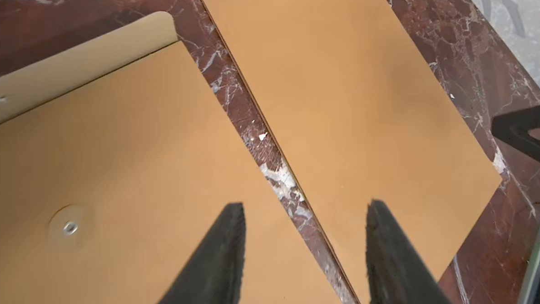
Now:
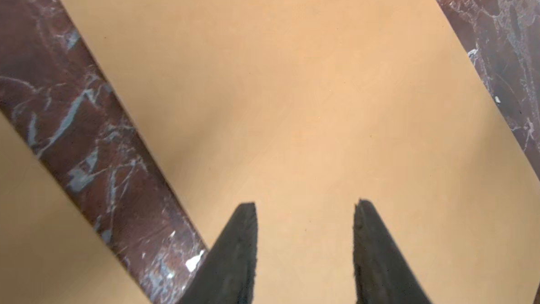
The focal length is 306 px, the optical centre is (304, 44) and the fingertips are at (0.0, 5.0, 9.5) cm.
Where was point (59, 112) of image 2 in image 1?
[207, 58]
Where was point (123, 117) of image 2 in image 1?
[232, 65]
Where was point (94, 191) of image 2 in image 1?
[221, 94]
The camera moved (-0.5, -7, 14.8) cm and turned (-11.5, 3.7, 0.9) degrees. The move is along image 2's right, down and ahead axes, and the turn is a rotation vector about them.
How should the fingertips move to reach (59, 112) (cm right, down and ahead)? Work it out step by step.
In image 1: (207, 58)
Lens distortion: small
Corrected for the turn = (207, 58) rotated by (11.5, -3.7, -0.9) degrees = (183, -2)
Disparity in x = 183 - 59 = 124 px
Pixels from centre = 183 - 304 = -121 px
Depth = (focal length * move right - pixels from centre * move ahead) / disparity = (306 * (-0.5) - (-121) * 14.8) / 124 = (-153 - (-1790.8)) / 124 = 1637.8 / 124 = 13.2 cm
Right of the camera = (x - centre x) * depth / focal length = (59 - 304) * 13.2 / 306 = -10.6 cm
Down from the camera = (y - centre y) * depth / focal length = (112 - 44) * 13.2 / 306 = 2.9 cm
From the fingertips = (right, down, depth) - fingertips = (-10.6, 2.9, 13.2) - (0.0, 5.0, 9.5) = (-10.6, -2.1, 3.7) cm
Would the fingertips close on that exact spot? no
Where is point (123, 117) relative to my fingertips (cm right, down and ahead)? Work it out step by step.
In image 1: (232, 65)
Lens distortion: small
Corrected for the turn = (232, 65) rotated by (11.5, -3.7, -0.9) degrees = (210, 4)
Disparity in y = 4 - 117 = -113 px
Pixels from centre = 4 - 44 = -40 px
Depth = (focal length * move down - pixels from centre * move ahead) / disparity = (306 * (-7) - (-40) * 14.8) / (-113) = (-2142 - (-592)) / (-113) = -1550 / (-113) = 13.7 cm
Right of the camera ≈ -8.1 cm
Down from the camera ≈ 3.0 cm
From the fingertips = (right, down, depth) - fingertips = (-8.1, 3.0, 13.7) - (0.0, 5.0, 9.5) = (-8.1, -2.0, 4.2) cm
Would the fingertips close on that exact spot? no
